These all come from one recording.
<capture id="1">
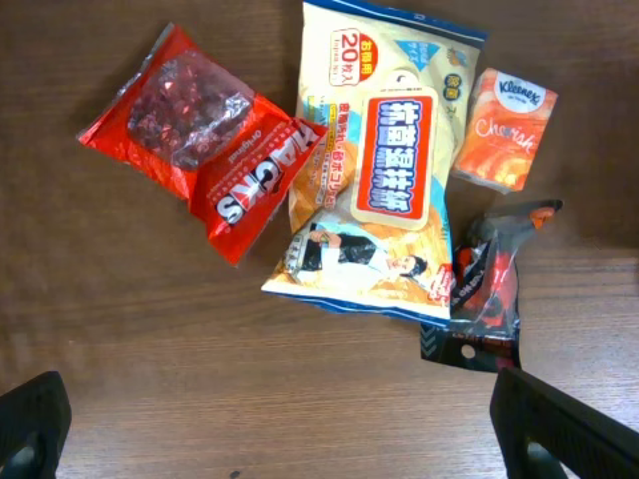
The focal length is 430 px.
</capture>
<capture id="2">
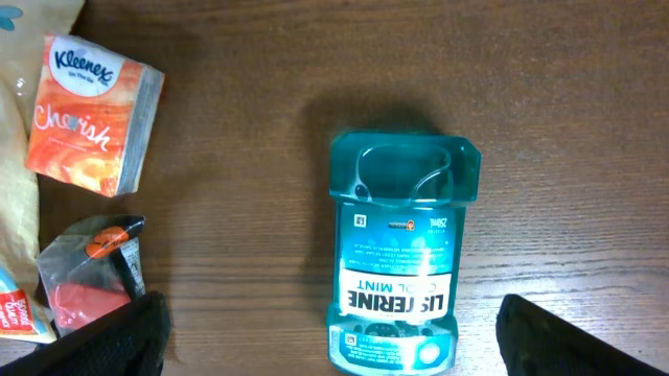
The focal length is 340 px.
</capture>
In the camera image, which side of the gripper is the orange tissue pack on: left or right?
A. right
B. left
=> B. left
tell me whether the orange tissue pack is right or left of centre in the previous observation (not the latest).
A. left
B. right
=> B. right
